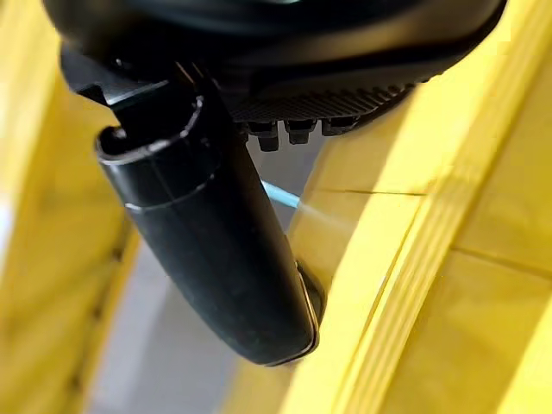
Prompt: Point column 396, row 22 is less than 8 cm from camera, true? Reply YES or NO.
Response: YES.

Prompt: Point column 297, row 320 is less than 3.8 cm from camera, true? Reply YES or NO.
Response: NO.

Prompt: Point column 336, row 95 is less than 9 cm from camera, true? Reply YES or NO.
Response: YES.

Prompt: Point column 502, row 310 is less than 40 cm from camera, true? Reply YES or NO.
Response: YES.

